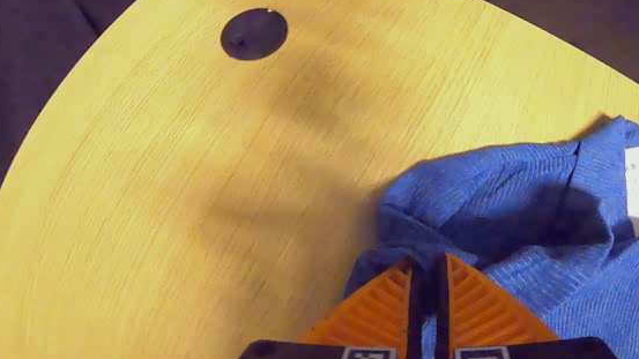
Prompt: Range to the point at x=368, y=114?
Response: 26.5 cm, roughly.

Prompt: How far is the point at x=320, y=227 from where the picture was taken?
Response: The depth is 25.1 cm.

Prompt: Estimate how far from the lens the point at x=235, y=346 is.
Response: That's 23.6 cm.

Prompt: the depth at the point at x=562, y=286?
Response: 15.9 cm from the camera.

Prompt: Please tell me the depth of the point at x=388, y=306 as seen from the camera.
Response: I'd estimate 11.0 cm.

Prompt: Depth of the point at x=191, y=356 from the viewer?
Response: Roughly 23.6 cm from the viewpoint.

